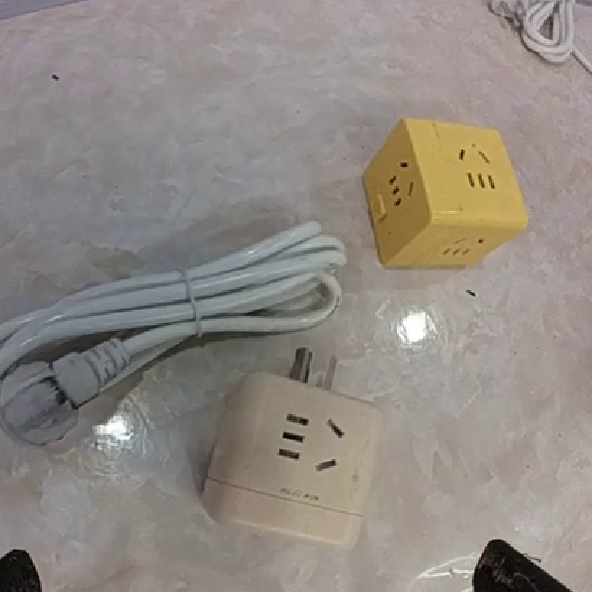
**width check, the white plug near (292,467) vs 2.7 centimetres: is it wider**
yes

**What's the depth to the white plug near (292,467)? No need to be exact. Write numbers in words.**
seventeen centimetres

